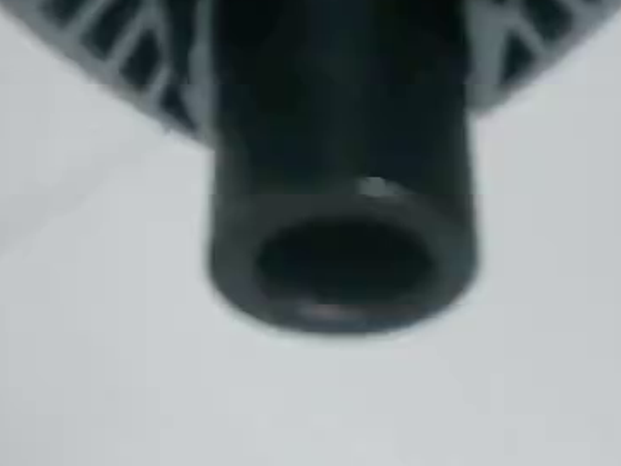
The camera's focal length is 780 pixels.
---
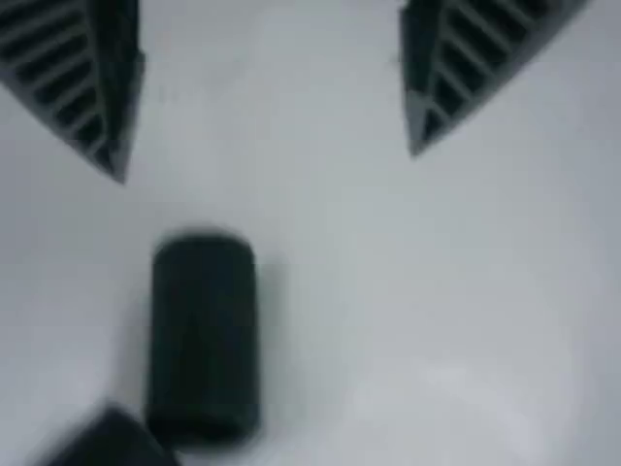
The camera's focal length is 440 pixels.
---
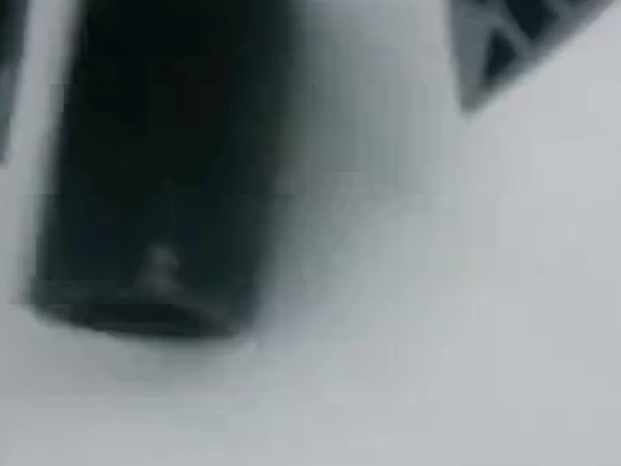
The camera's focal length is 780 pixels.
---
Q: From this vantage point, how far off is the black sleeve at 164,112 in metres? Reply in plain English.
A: Maybe 0.105 m.
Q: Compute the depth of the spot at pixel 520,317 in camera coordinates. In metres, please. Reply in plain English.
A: Roughly 0.155 m.
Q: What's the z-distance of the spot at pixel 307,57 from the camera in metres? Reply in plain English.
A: 0.140 m.
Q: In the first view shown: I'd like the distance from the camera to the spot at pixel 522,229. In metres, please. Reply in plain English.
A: Maybe 0.286 m.
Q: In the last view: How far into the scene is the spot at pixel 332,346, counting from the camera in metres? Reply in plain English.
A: Its depth is about 0.152 m.
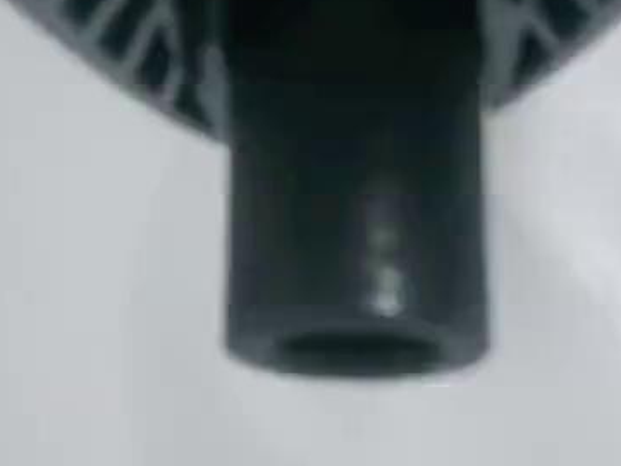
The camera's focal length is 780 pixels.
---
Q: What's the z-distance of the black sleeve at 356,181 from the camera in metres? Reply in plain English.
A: The camera is 0.092 m from the black sleeve at 356,181.
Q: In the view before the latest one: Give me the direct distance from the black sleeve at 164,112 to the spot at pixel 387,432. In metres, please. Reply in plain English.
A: approx 0.084 m
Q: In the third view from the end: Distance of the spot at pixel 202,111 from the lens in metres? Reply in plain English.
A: It's 0.158 m away.
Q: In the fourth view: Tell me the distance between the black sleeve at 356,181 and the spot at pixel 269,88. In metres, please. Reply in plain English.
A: Somewhere around 0.016 m.
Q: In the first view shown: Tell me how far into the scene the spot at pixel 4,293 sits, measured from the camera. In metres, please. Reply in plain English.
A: About 0.250 m.
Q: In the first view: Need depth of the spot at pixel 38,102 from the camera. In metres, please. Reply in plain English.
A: Looks like 0.241 m.
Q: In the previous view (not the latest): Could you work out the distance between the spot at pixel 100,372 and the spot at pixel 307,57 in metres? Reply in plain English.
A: I'd say 0.070 m.
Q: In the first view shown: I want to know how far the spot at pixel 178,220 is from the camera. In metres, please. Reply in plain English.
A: That's 0.258 m.
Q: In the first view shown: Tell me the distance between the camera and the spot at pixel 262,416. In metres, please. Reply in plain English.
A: The camera is 0.276 m from the spot at pixel 262,416.
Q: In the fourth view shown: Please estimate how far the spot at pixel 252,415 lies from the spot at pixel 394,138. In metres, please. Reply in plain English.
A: About 0.126 m.
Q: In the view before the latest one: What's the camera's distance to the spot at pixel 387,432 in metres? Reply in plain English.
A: 0.156 m.
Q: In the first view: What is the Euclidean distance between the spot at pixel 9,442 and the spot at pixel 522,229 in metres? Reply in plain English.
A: approx 0.193 m
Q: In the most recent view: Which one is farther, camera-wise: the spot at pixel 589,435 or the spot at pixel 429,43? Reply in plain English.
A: It's the spot at pixel 589,435.
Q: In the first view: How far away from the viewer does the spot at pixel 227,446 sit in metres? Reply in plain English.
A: About 0.276 m.
